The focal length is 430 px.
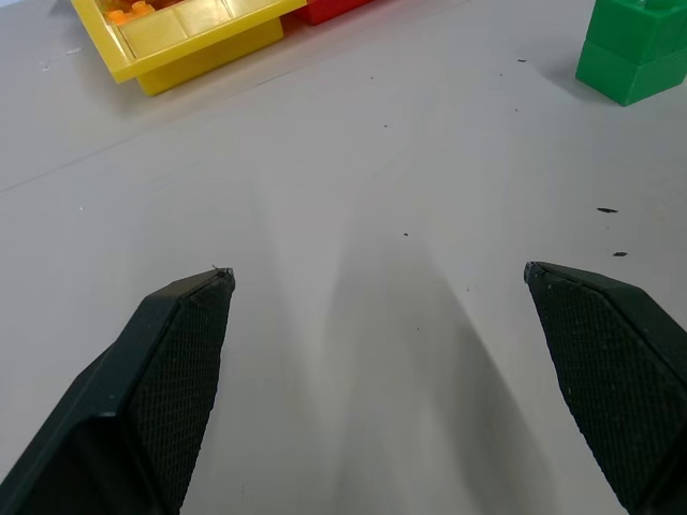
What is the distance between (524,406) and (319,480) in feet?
0.188

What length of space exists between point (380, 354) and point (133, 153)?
0.175m

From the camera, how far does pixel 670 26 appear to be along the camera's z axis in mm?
163

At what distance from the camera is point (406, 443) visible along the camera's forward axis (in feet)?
0.365

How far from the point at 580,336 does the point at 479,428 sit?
0.043 meters

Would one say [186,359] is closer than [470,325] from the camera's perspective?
Yes

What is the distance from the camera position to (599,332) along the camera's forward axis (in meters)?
0.074

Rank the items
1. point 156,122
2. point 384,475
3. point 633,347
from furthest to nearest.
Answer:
point 156,122, point 384,475, point 633,347

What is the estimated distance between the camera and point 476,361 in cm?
12.2

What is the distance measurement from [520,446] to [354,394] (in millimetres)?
45

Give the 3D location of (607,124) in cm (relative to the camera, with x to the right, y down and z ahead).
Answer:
(11.5, -5.9, 18.3)

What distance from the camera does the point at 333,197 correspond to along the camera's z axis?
0.175m

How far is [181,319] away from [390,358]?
7.2cm

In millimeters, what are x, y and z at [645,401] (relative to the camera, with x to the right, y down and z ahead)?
(46, 22, 63)

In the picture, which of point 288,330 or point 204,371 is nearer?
point 204,371

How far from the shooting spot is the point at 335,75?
24.3 cm

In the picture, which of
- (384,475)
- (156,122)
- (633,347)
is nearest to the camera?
(633,347)

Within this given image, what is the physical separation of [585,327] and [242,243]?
125 millimetres

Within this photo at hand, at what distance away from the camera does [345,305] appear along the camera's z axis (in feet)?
0.465

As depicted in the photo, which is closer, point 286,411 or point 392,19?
point 286,411

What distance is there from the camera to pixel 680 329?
64 millimetres

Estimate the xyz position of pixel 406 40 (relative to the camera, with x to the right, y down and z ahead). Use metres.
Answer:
(0.038, -0.134, 0.255)

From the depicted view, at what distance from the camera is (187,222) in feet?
0.589
